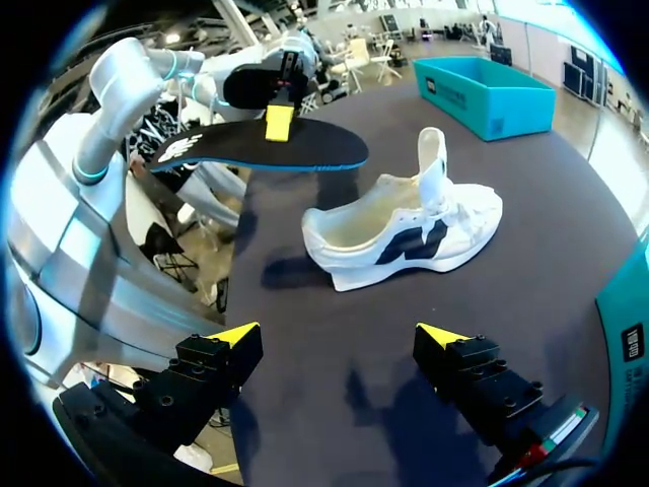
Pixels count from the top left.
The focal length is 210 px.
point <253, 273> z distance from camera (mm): 399
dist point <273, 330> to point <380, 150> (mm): 442
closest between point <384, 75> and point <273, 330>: point <273, 330>
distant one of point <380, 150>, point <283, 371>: point <380, 150>
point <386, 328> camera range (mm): 264
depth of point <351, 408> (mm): 220
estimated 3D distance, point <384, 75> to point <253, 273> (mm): 4208
